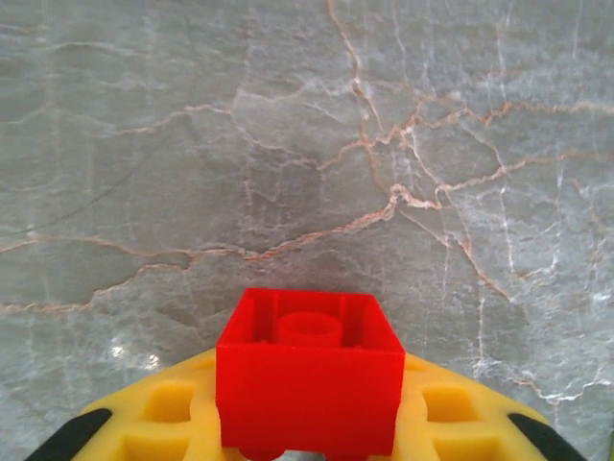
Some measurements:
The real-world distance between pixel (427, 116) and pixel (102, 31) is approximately 3.1in.
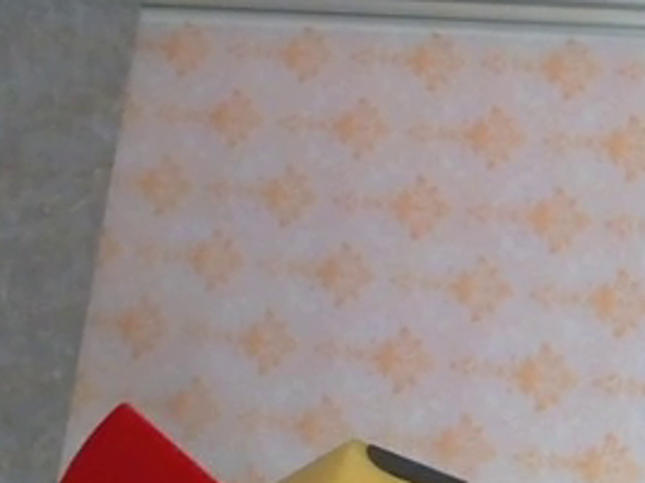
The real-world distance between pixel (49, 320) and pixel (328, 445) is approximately 10.4in.
